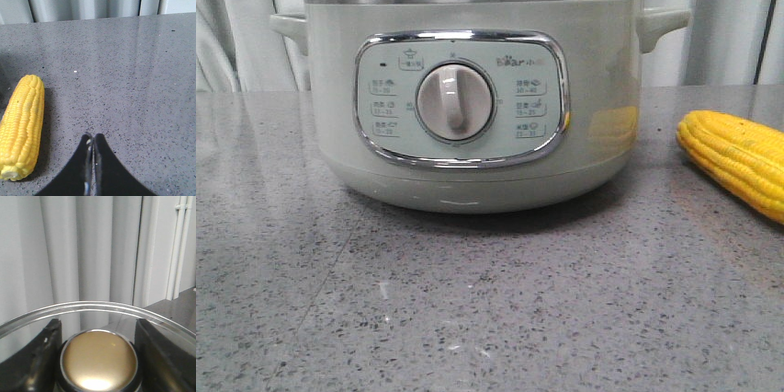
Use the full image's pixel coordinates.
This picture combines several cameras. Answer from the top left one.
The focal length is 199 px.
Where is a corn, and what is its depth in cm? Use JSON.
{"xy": [19, 125], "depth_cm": 22.5}
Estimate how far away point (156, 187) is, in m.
0.21
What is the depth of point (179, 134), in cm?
26.1
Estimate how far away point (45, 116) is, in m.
0.30
